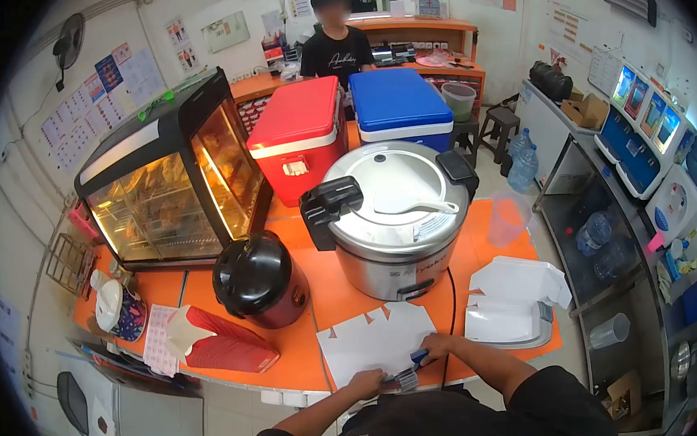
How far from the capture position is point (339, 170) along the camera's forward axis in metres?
0.651

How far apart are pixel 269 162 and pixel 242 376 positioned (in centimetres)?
81.0

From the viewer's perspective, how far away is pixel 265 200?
1.080 metres

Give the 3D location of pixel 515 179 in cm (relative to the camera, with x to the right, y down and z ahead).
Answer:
(149.6, -36.8, 186.5)

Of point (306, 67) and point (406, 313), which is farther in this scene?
point (306, 67)

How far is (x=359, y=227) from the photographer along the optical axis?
0.538 metres

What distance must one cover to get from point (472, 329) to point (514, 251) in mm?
338

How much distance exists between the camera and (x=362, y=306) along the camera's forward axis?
35.70 inches

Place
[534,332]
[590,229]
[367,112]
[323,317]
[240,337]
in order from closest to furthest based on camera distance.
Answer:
[240,337] → [534,332] → [367,112] → [323,317] → [590,229]

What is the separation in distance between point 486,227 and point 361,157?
598 millimetres

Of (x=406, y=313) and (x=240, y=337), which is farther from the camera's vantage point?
(x=406, y=313)

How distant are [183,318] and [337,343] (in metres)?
0.474

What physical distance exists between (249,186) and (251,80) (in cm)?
238.6

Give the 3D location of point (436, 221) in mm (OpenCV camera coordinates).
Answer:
(187, 5, 513)

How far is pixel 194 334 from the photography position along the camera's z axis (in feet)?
1.193

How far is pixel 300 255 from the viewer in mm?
1003

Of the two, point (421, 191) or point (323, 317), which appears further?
point (323, 317)

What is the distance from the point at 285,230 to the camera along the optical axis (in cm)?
106.0

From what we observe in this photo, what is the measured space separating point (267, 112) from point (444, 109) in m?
0.675

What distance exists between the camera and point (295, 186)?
0.945m

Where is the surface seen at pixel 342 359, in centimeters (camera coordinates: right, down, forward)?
(-2.2, 41.9, 65.7)

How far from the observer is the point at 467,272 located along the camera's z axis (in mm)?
782

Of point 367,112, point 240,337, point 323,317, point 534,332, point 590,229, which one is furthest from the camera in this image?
point 590,229
